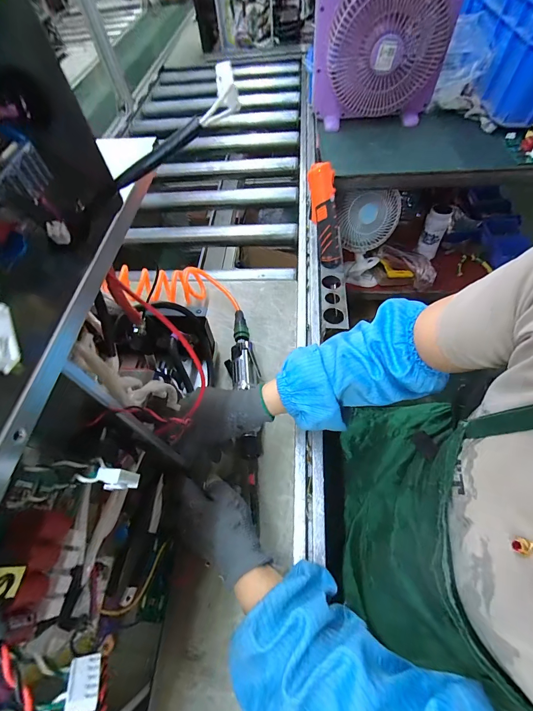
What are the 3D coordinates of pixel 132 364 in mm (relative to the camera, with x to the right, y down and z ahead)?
(-224, 14, 514)

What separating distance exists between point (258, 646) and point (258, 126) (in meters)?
1.28

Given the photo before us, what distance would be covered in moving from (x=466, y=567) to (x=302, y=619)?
13.8 centimetres

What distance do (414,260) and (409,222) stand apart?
254mm

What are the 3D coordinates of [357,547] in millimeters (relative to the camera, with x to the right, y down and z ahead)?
(140, 297, 483)

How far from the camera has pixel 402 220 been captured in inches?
46.99

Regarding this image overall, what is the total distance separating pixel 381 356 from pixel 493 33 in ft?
3.23

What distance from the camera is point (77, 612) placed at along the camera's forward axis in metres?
0.28

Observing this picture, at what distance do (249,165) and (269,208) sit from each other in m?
0.17

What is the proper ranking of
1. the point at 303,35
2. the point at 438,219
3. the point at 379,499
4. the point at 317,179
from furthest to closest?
1. the point at 303,35
2. the point at 438,219
3. the point at 317,179
4. the point at 379,499

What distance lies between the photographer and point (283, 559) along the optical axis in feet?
1.26

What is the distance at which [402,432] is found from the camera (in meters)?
0.53

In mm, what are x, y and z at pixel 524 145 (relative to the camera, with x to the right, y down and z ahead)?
(592, -482, 723)

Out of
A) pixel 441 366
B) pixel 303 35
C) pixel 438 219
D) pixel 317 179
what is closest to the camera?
pixel 441 366

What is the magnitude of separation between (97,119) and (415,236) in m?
1.47

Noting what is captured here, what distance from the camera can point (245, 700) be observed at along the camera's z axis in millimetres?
274

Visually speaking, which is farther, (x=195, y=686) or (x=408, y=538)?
(x=408, y=538)

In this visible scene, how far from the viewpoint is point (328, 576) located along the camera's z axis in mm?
313

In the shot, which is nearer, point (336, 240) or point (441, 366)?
point (441, 366)

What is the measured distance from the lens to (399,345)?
1.104 feet

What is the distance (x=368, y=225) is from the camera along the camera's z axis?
912mm

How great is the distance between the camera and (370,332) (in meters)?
0.34

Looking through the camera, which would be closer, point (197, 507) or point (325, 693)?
point (325, 693)
